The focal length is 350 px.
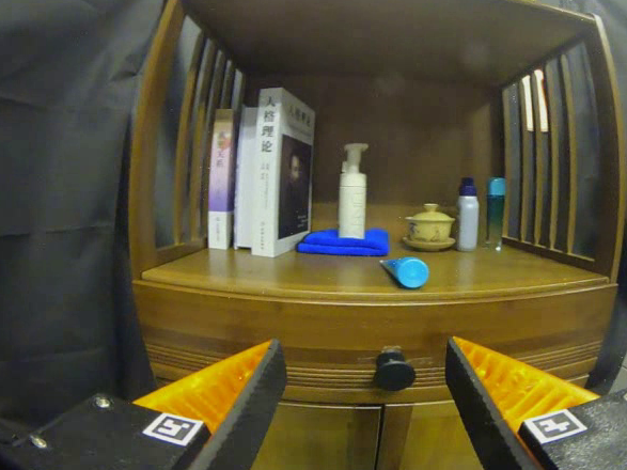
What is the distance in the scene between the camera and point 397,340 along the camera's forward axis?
1.114 feet

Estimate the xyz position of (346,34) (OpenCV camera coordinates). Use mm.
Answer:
(39, -328, 424)

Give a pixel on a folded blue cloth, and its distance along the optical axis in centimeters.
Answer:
(343, 243), 53.9 centimeters

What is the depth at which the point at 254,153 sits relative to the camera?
0.513 meters

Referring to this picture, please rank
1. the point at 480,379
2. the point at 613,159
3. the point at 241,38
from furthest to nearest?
the point at 241,38, the point at 613,159, the point at 480,379

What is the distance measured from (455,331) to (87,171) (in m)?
0.997

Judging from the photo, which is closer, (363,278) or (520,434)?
(520,434)

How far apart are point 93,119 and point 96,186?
23.0cm

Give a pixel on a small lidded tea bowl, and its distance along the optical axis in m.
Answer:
(430, 225), 0.550 m

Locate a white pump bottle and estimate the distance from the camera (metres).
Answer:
(354, 192), 0.575 metres

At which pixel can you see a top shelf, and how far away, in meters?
(375, 18), 0.367 meters

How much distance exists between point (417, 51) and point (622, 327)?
3.993ft

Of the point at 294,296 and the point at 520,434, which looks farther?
the point at 294,296

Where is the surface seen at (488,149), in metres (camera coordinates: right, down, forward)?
(0.364, -0.202, 0.645)

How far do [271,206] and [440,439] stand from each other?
1.423 ft

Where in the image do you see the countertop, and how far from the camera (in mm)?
[268,273], 403 mm

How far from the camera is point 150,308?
1.176 ft

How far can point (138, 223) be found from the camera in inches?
14.18

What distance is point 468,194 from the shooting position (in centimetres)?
55.0

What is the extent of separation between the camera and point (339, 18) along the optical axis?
14.69 inches

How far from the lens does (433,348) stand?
0.338m

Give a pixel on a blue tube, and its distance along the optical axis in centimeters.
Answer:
(406, 271), 35.3 centimeters

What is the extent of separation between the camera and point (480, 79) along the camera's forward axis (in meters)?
0.550
